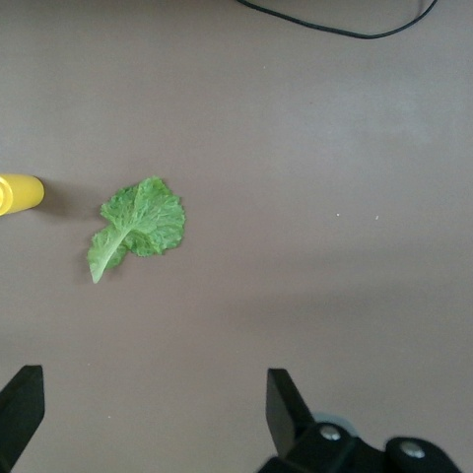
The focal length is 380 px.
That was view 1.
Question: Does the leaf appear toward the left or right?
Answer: left

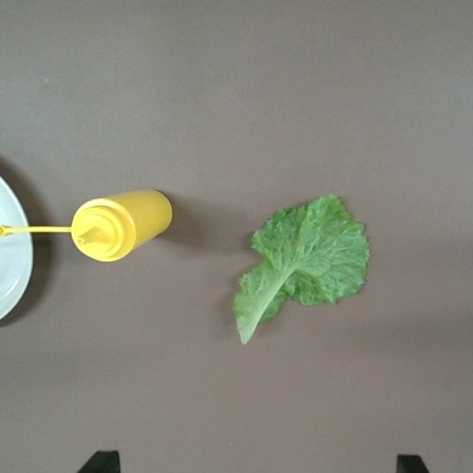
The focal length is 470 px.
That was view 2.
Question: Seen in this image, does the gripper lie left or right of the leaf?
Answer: left

